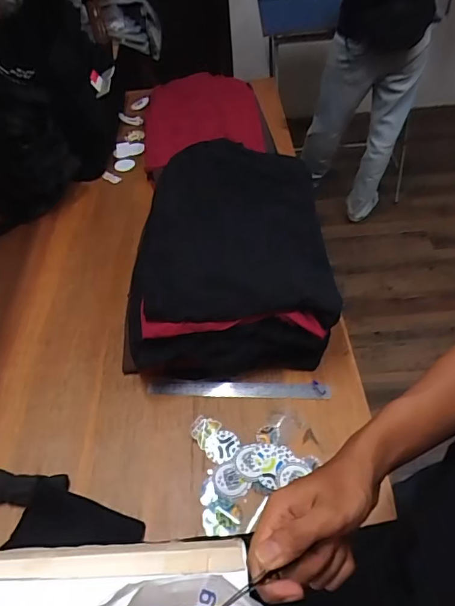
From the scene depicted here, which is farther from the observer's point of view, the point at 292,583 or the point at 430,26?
the point at 430,26

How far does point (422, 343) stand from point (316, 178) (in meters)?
0.96

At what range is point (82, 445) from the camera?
0.77 meters

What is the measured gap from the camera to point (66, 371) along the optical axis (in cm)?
86.8

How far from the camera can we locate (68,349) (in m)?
0.90

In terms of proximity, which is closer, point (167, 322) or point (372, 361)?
point (167, 322)

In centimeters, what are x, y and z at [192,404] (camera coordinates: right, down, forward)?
(-6.1, 17.9, 80.2)

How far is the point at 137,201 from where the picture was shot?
1193mm

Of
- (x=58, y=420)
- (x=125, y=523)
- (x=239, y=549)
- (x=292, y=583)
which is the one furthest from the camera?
(x=58, y=420)

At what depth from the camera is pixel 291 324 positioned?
745 mm

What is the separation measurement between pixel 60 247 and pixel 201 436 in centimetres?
56.8

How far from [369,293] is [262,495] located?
1429mm

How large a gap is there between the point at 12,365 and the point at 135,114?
92.4 cm

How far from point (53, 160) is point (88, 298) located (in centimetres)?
36.8

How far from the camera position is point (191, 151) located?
1.07m

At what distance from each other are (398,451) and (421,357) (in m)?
1.46

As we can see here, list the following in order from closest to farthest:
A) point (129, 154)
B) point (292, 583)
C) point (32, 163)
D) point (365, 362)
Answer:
point (292, 583) → point (32, 163) → point (129, 154) → point (365, 362)

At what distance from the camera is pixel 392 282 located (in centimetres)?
201.3

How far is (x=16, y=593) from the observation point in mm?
489

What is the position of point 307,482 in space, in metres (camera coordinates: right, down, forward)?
(0.065, 0.146, 0.370)

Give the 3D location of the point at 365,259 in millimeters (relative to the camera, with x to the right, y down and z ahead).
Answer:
(637, -201, 2094)

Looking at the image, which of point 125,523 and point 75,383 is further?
point 75,383

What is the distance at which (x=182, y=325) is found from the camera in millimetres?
734
